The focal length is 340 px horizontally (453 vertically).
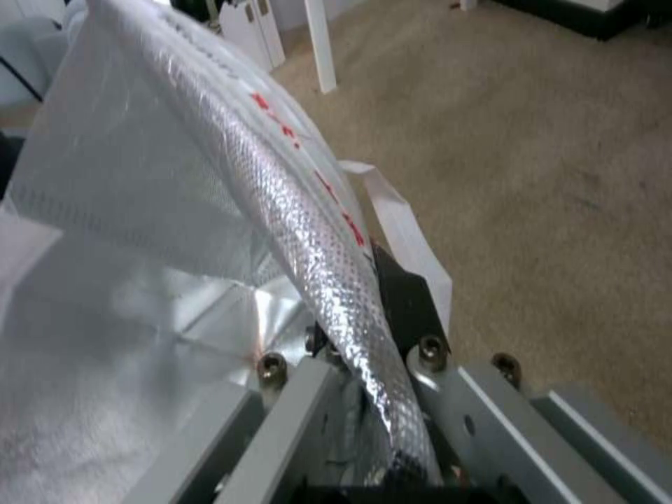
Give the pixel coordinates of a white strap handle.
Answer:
[409,230]

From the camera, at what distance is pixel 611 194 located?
0.593 metres

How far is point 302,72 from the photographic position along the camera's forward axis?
1.205 meters

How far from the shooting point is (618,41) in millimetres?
803

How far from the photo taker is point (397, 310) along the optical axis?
0.112 metres

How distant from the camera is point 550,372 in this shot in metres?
0.459

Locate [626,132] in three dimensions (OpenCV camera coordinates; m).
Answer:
(0.572, -0.184, 0.655)

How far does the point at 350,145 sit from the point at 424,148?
195mm

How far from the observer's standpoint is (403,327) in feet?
0.353

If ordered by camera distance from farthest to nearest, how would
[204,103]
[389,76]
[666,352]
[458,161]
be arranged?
[389,76] > [458,161] > [666,352] > [204,103]

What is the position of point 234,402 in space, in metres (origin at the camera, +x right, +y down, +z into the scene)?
(-0.024, 0.026, 0.079)

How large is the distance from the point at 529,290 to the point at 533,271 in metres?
0.031

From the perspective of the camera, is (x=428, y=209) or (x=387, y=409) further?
(x=428, y=209)

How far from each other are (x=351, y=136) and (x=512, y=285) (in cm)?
51.6

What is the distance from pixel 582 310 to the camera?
0.498 m

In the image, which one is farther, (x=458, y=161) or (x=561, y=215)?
(x=458, y=161)

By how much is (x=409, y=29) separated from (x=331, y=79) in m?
0.328

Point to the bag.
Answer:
(309, 230)

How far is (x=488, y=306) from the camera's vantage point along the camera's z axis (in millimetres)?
538
